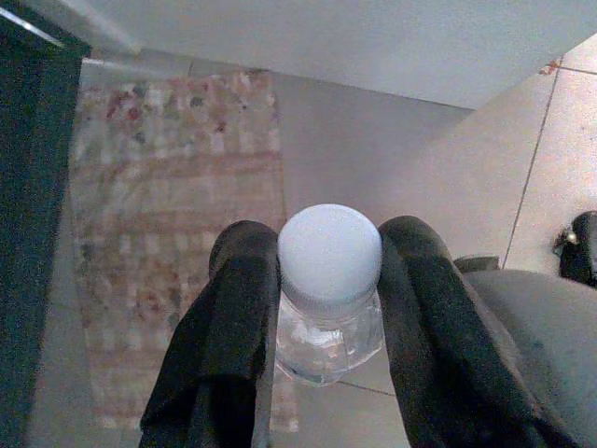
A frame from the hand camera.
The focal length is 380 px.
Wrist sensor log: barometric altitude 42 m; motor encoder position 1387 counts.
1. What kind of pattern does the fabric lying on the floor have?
It has a faded checkered pattern with reddish, flower-like patches.
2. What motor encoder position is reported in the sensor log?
1387 counts
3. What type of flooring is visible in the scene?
Light-coloured tiles
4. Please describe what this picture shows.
Two dark gripper fingers hold a clear container with a round white top above a tiled floor, with a patterned cloth or mat lying on the floor to the left.
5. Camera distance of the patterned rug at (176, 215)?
Around 66.6 centimeters
